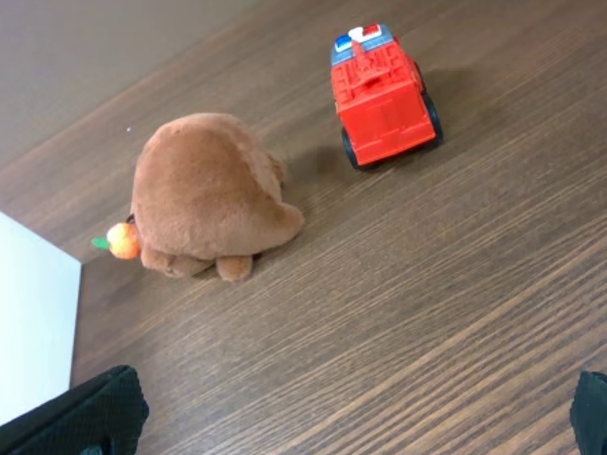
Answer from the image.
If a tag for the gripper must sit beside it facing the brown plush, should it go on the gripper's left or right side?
left
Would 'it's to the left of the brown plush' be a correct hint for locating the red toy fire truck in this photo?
no
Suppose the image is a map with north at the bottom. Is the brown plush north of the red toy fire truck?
yes
